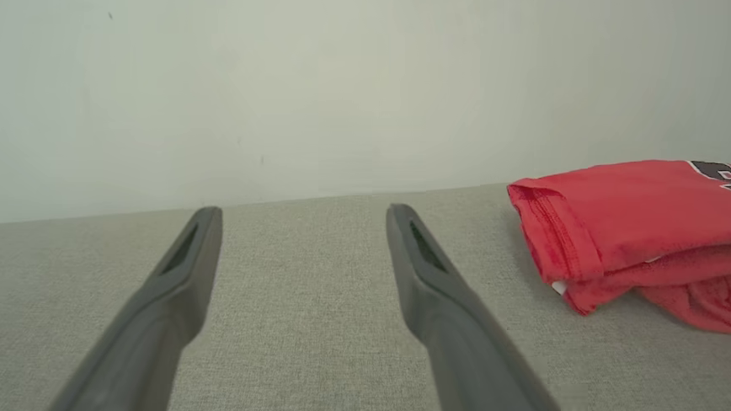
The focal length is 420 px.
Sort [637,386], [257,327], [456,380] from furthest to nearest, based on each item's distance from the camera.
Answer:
1. [257,327]
2. [637,386]
3. [456,380]

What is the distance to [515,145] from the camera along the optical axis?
0.651 m

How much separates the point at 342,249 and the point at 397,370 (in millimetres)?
140

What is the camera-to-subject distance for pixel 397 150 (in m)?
0.651

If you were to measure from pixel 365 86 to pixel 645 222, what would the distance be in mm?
421

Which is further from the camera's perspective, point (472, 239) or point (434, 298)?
point (472, 239)

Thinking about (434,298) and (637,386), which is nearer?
(434,298)

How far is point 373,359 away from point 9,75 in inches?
28.58

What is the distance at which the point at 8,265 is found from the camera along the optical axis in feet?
1.258

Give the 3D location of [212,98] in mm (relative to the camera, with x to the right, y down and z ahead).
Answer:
(-235, -166, 611)

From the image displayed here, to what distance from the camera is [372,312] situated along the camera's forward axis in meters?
0.293

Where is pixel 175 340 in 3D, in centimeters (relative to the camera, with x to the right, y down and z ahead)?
(-3.7, 2.6, 7.5)

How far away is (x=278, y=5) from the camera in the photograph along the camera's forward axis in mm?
565

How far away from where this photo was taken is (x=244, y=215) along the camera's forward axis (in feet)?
1.516

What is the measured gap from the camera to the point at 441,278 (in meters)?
0.087

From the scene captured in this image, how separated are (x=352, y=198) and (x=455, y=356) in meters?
0.421

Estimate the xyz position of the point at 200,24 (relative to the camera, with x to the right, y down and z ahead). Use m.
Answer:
(-0.238, -0.263, 0.570)

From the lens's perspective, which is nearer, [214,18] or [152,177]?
[214,18]

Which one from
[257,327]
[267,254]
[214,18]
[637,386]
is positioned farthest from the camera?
[214,18]

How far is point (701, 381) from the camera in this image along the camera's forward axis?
242 millimetres

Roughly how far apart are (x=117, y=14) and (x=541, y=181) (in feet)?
1.981

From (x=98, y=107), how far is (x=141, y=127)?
7.4 cm

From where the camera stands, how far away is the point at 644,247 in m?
0.263
